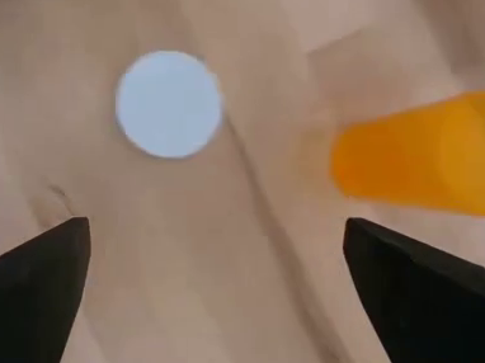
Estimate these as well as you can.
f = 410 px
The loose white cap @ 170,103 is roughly 4.6cm across.
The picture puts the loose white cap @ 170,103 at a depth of 17.7cm.
